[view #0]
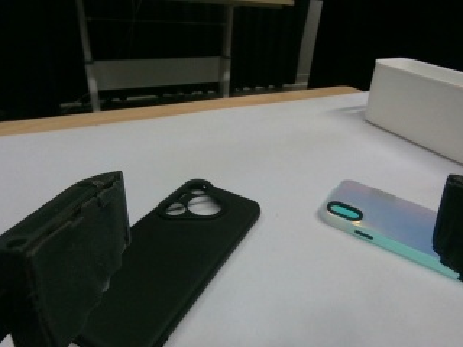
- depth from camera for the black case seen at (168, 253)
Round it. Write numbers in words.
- Twenty-two centimetres.
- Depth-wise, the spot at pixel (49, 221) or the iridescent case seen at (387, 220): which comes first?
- The spot at pixel (49, 221).
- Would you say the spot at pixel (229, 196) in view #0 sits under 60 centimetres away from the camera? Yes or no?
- Yes.
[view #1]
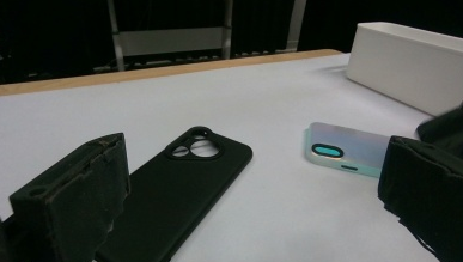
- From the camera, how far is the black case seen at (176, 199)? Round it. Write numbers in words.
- Twenty centimetres.
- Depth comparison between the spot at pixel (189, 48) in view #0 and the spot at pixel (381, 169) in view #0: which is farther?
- The spot at pixel (189, 48) in view #0.
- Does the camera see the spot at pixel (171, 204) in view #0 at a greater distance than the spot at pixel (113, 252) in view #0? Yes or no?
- Yes.
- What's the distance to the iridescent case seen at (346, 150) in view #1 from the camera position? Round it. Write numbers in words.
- Twenty-eight centimetres.
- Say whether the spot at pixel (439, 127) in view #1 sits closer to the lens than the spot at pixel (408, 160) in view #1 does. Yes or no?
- No.
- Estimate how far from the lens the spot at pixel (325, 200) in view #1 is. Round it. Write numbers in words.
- Twenty-three centimetres.
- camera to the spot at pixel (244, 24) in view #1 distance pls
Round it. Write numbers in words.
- Two hundred forty centimetres.
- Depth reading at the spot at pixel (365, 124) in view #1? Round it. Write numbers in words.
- Thirty-five centimetres.
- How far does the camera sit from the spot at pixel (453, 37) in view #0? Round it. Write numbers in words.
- Ninety-six centimetres.
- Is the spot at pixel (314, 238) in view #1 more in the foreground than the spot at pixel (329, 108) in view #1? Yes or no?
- Yes.
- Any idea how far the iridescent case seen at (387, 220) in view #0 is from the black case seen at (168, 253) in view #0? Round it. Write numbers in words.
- Nineteen centimetres.
